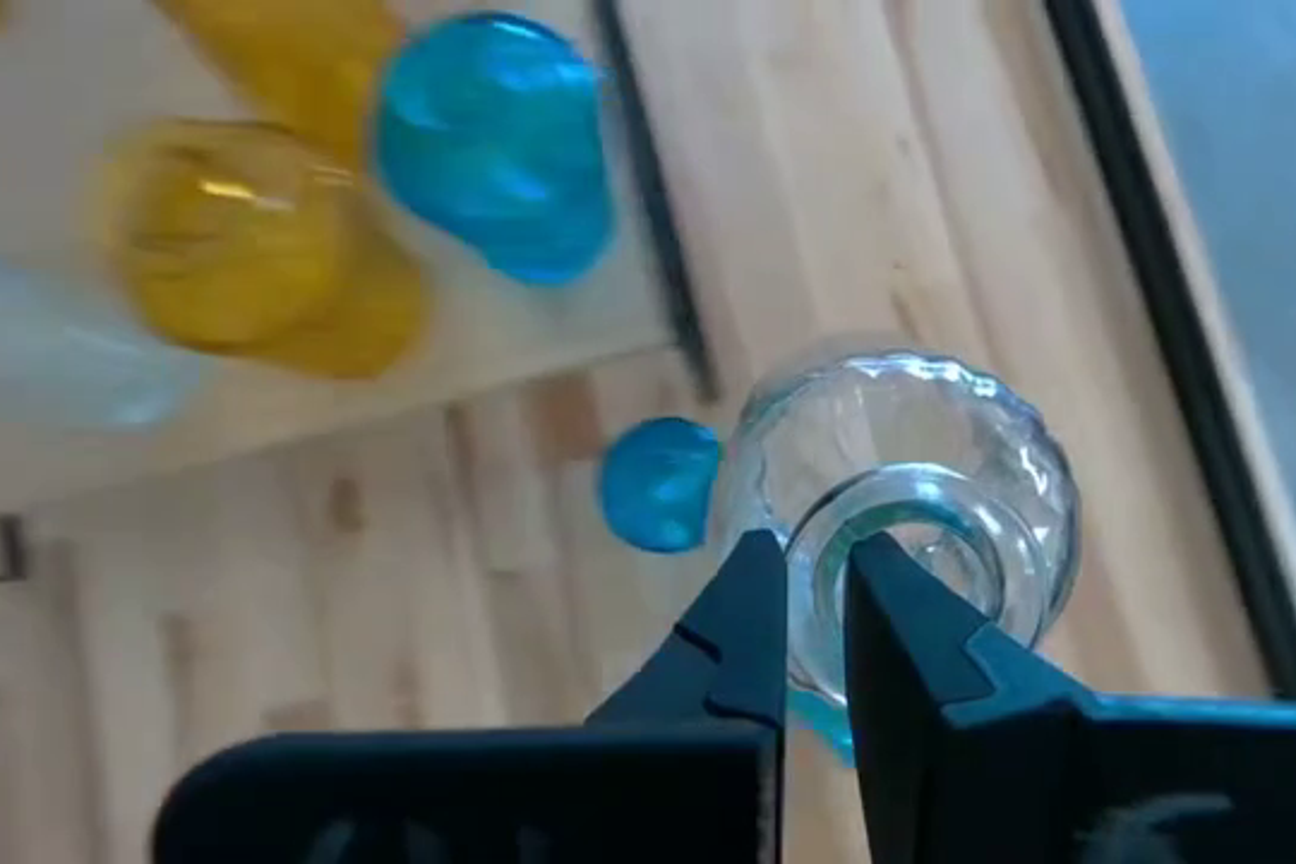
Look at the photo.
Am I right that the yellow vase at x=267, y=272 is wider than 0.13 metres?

No

